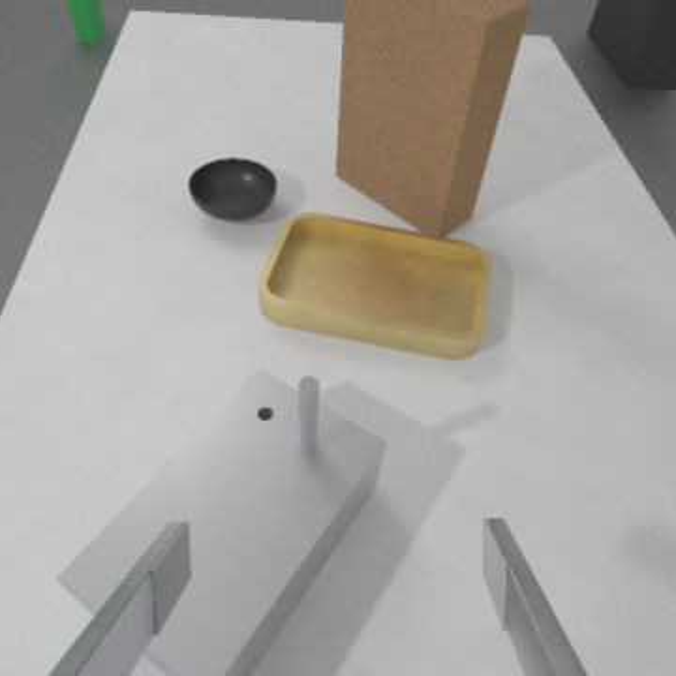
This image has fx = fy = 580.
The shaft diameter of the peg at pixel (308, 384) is 1.1 centimetres.
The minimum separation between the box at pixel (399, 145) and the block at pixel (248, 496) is 25.6 centimetres.
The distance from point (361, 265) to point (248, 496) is 26.7 centimetres.
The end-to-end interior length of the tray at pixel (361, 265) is 17.7 centimetres.
